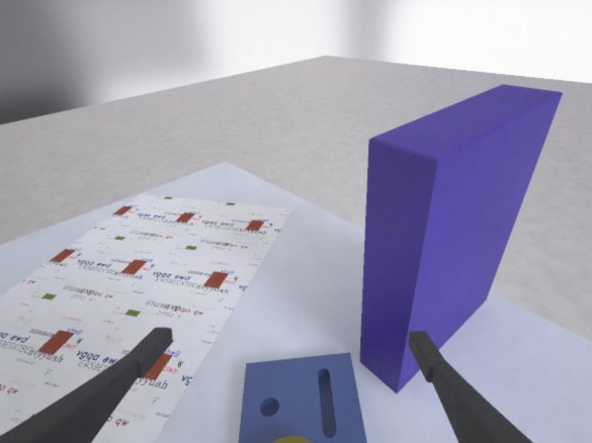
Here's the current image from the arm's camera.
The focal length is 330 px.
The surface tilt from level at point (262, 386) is 0°.
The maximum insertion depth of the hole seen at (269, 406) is 7 mm.
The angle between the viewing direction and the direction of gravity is 57°.
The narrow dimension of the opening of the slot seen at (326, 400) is 7 mm.
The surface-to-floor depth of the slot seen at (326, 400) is 8 mm.
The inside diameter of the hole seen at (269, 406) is 11 mm.
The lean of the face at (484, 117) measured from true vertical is 90°.
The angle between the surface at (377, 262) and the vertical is 0°.
